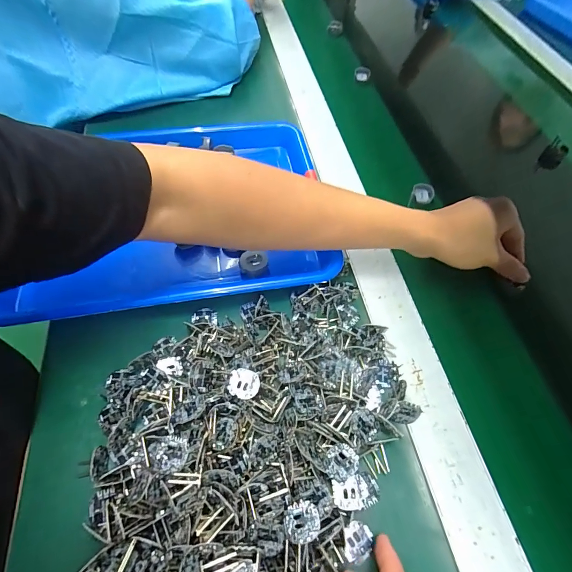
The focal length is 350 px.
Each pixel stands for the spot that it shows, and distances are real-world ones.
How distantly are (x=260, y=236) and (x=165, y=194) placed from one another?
0.084 metres

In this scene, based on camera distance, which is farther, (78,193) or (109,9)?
(109,9)

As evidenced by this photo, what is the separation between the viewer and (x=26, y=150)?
0.186m

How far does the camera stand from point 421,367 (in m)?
0.316

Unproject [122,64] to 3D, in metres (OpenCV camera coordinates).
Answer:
(-0.225, -0.307, 0.484)

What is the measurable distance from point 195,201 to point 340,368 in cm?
17.5

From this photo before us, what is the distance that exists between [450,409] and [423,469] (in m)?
0.054

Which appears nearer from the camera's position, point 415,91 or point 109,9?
point 109,9

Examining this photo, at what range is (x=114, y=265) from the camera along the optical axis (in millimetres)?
360

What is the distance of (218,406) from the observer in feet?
0.860

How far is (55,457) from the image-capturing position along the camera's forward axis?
266 millimetres

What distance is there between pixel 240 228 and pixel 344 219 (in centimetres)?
8.8

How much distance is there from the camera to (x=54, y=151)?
7.80 inches

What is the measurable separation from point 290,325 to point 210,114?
396 mm

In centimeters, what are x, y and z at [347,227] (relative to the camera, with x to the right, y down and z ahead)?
(5.3, -5.0, 30.2)

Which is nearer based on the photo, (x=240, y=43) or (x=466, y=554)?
(x=466, y=554)

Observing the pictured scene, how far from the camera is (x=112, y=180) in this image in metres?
0.225

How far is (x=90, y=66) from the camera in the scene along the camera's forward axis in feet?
1.571

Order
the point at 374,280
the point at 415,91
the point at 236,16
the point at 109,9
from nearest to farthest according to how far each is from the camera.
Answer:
1. the point at 374,280
2. the point at 109,9
3. the point at 236,16
4. the point at 415,91

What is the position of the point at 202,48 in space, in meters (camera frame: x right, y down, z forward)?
(-0.118, -0.334, 0.494)

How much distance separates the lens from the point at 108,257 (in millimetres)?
361

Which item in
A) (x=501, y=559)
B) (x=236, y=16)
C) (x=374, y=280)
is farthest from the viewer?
(x=236, y=16)

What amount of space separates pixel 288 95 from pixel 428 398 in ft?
1.550
